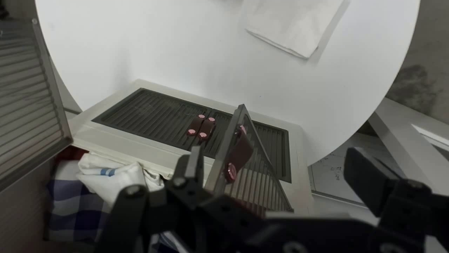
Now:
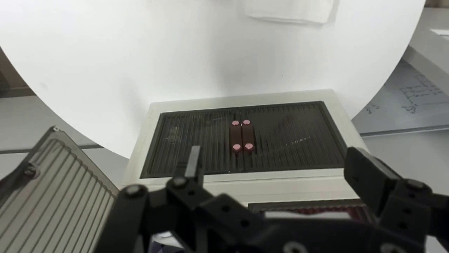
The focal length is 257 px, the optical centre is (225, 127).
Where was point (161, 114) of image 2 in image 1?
[141, 88]
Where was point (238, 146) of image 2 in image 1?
[193, 131]
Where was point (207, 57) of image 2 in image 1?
[201, 54]
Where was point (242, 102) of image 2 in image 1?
[217, 107]
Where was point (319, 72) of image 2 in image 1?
[292, 105]
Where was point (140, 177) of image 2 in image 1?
[92, 120]
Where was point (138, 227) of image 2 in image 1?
on the gripper
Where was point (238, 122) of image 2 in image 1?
[204, 116]
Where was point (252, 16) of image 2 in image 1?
[249, 30]
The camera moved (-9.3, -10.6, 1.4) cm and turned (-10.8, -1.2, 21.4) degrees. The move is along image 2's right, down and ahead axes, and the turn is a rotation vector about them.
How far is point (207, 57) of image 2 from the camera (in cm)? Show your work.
Same point in image 1: (201, 54)
Lens distortion: small
With the camera's turn undone = (201, 54) rotated by (10.8, 1.2, -21.4) degrees = (169, 14)
Parallax in y = 14 − 57 = -43 px
Pixels from centre = 14 − 127 = -113 px
Depth = (focal length × move down − pixels from centre × move ahead) ÷ parallax = (257 × (-10.6) − (-113) × 1.4) ÷ (-43) = (-2724.2 − (-158.2)) ÷ (-43) = -2566 ÷ (-43) = 59.7 cm
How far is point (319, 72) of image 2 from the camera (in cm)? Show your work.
Same point in image 1: (292, 105)
Lens distortion: small
With the camera's turn undone = (292, 105) rotated by (10.8, 1.2, -21.4) degrees = (278, 30)
Parallax in y = 30 − 72 = -42 px
Pixels from centre = 30 − 127 = -97 px
Depth = (focal length × move down − pixels from centre × move ahead) ÷ parallax = (257 × (-10.6) − (-97) × 1.4) ÷ (-42) = (-2724.2 − (-135.8)) ÷ (-42) = -2588.4 ÷ (-42) = 61.6 cm
